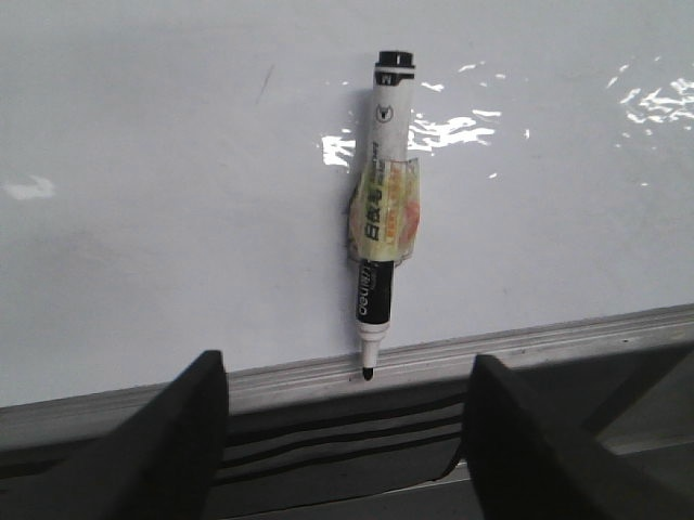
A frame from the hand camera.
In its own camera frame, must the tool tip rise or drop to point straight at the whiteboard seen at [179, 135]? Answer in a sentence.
In this camera frame, the fingers aim at the whiteboard seen at [179, 135] once they move up.
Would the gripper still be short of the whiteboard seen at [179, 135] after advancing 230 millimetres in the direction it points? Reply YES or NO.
NO
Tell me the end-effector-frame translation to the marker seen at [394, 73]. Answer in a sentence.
Using the gripper's own axes, the move from the fingertips to the marker seen at [394, 73] is 18 millimetres to the right, 60 millimetres up and 102 millimetres forward.
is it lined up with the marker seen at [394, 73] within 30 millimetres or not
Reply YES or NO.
NO
